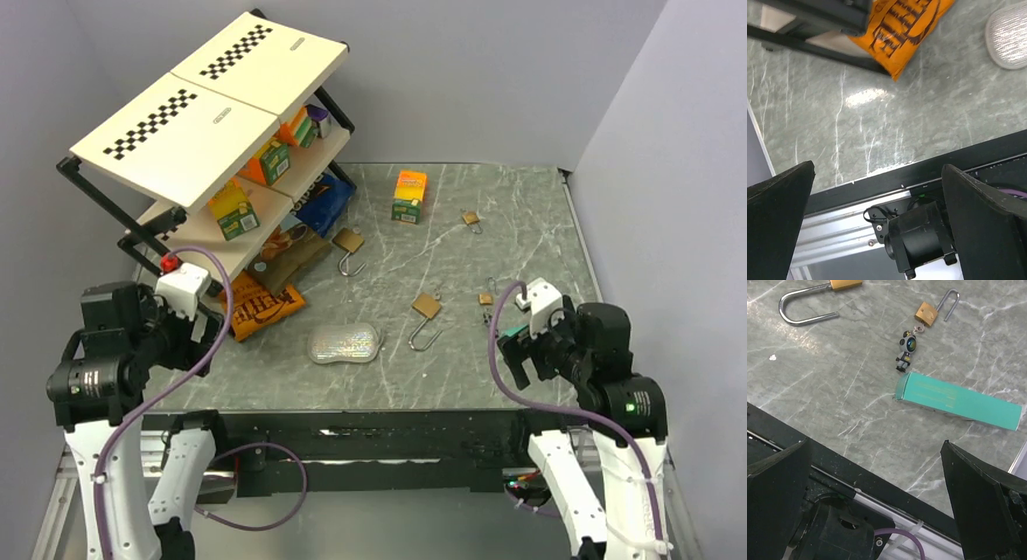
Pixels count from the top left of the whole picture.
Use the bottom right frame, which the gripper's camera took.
### how far from the small brass padlock @ (926, 313) are the gripper tips right now
[cm] Number only.
28.2

### By how much, and which way, is the teal box @ (958, 401) off to the side of the gripper (cm)? Number only. Count right as positive.
11.1

### How much approach distance remains between the fingertips and the teal box @ (958, 401) (cm)? Number only.
14.9

